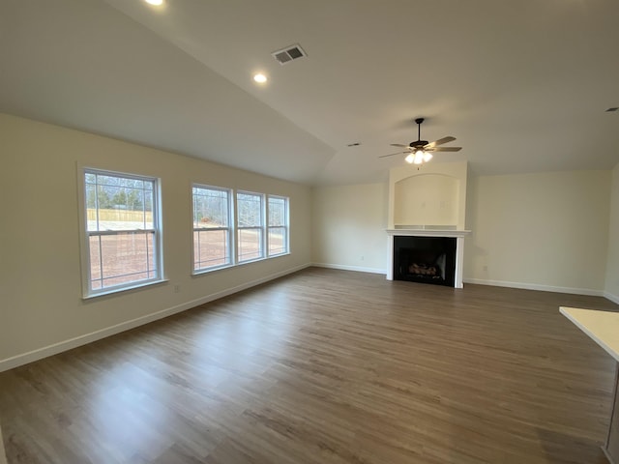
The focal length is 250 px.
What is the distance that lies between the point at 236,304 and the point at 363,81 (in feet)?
12.7

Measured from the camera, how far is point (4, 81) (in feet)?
7.23

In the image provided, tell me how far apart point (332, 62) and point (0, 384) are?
4.37m

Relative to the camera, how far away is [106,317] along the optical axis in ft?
10.7

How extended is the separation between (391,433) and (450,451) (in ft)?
1.22

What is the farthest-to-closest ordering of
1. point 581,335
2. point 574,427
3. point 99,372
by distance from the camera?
1. point 581,335
2. point 99,372
3. point 574,427

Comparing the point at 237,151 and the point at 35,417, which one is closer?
the point at 35,417

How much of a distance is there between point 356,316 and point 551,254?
467 centimetres

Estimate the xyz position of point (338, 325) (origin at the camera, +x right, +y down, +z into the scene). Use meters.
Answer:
(0.42, 1.34, 3.63)

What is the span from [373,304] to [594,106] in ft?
13.5

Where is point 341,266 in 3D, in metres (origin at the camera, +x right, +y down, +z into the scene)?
(0.97, 1.03, 7.58)

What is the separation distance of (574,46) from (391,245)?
4.47 m

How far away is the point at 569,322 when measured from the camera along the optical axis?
3.73m

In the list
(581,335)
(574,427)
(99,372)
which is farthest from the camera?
(581,335)

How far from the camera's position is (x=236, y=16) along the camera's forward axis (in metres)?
2.02

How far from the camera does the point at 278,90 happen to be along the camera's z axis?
3076mm

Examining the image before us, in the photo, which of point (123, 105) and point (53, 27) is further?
point (123, 105)

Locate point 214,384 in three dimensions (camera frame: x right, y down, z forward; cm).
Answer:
(-88, 141, 233)

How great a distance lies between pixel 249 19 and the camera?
2.04m

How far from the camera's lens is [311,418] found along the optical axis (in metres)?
1.94

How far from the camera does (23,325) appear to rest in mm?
2637

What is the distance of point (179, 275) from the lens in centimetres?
414
